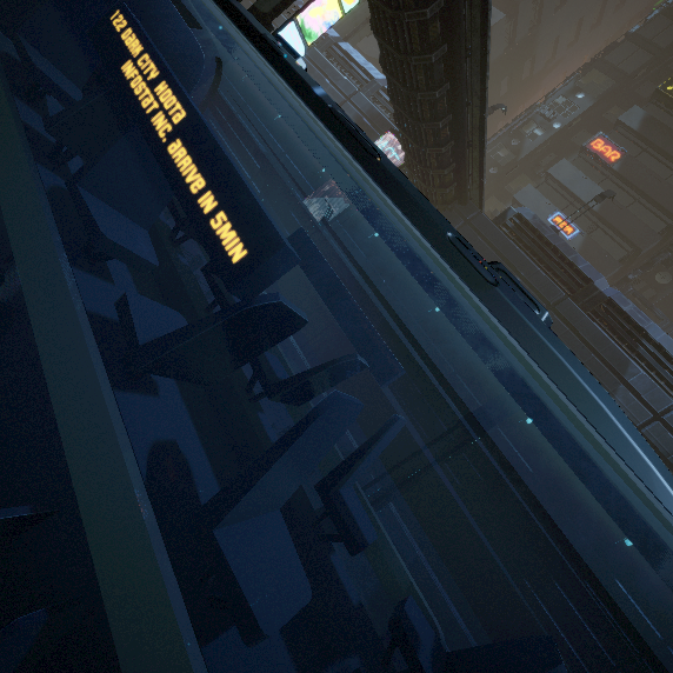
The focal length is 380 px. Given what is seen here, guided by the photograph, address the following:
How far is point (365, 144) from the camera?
236 cm

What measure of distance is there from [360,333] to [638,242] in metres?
30.2

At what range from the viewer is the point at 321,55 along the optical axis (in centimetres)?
2624

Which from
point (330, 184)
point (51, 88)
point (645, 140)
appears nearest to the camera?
point (51, 88)

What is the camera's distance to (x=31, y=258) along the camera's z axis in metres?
1.78

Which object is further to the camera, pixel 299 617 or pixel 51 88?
pixel 51 88

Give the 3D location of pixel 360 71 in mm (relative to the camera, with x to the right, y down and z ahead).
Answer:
(1632, -17437, 25344)

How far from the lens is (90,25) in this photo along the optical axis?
10.9ft

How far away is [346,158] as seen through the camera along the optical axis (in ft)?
7.72

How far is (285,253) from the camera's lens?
50.3 inches

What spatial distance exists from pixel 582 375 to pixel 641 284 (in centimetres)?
3338

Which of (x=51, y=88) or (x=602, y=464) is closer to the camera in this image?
(x=602, y=464)

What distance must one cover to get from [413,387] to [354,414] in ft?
55.4

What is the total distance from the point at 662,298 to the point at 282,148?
29.2m

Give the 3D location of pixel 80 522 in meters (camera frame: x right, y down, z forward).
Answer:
(-2.23, 1.64, 3.30)

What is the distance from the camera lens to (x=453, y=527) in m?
16.1

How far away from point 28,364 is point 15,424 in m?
0.77

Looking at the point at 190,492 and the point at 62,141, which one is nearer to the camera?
the point at 190,492

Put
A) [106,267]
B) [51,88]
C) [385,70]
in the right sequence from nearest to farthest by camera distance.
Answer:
[106,267] < [51,88] < [385,70]

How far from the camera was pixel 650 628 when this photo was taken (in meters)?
12.9

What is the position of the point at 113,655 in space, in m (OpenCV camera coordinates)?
(-1.70, 2.45, 2.85)

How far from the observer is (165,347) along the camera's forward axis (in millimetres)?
1717

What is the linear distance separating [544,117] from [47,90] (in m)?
37.9
